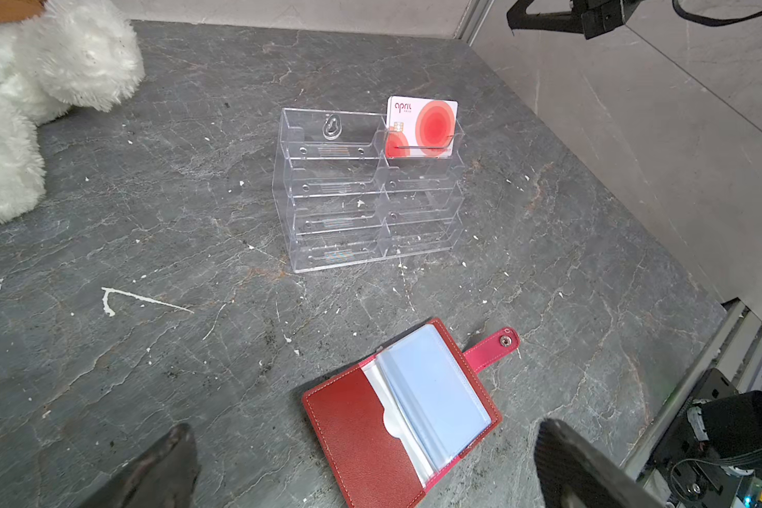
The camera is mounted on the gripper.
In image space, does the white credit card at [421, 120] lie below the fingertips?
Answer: no
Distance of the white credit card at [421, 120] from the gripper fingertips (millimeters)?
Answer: about 333 mm
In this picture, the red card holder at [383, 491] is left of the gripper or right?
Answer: right
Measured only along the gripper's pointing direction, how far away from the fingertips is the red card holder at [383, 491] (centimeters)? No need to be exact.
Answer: about 9 cm
